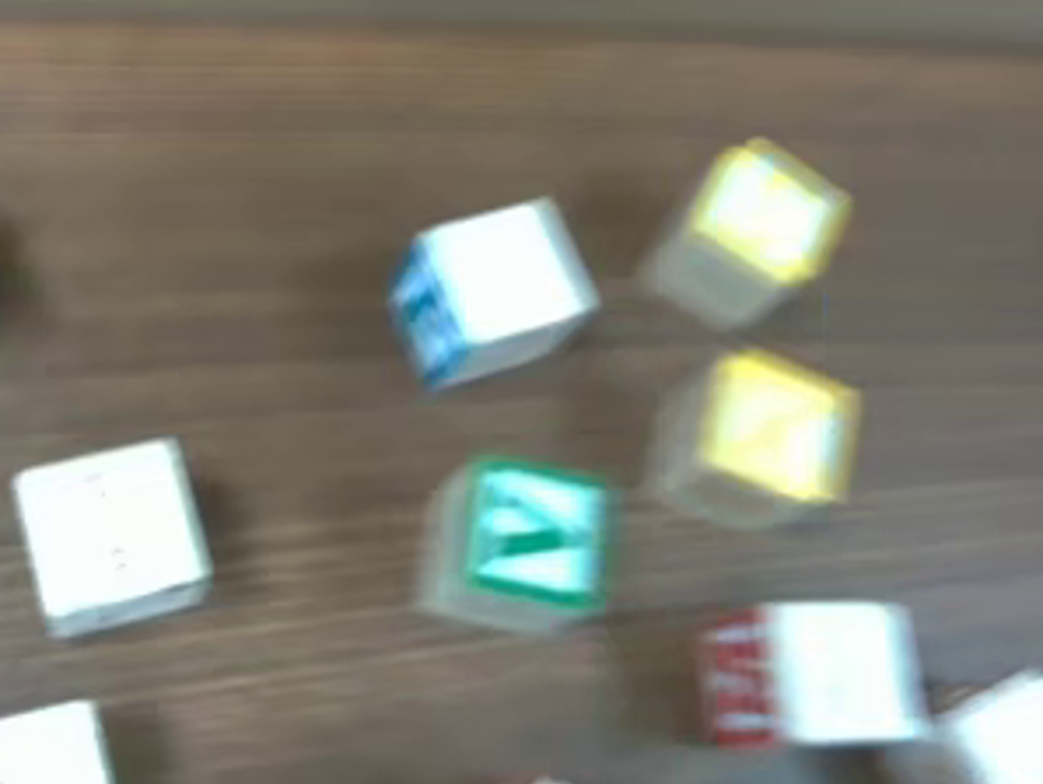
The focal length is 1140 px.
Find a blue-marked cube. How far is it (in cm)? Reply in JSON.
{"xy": [495, 295], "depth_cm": 25.4}
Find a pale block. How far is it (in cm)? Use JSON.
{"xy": [113, 523], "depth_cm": 22.0}
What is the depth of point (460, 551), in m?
0.238
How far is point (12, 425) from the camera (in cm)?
25.2
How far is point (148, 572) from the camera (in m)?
0.219
